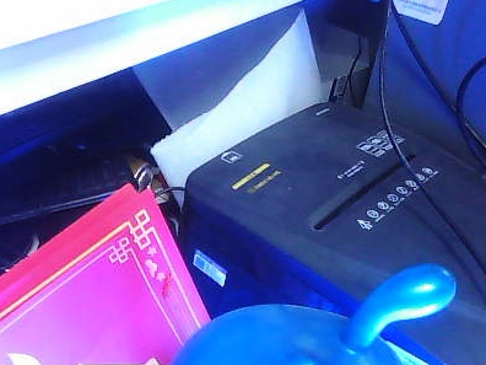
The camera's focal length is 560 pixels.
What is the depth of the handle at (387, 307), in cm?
32.4
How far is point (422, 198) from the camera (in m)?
0.65
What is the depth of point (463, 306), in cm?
52.7
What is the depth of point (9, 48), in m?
0.45
